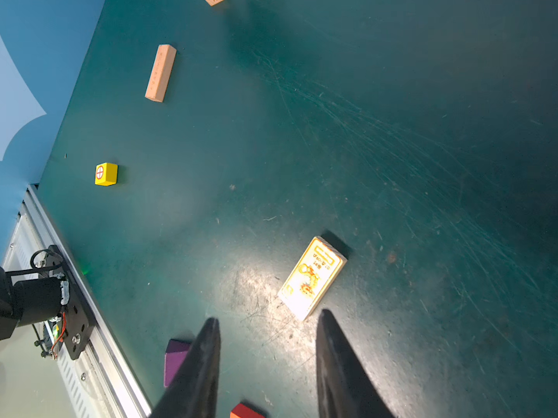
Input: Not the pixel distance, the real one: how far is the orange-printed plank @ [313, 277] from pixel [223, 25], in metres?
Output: 0.305 m
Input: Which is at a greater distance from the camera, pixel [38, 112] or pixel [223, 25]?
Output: pixel [38, 112]
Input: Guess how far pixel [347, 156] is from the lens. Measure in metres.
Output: 0.231 m
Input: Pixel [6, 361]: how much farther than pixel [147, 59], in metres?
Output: 0.135 m
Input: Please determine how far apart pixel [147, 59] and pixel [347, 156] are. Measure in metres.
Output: 0.362 m
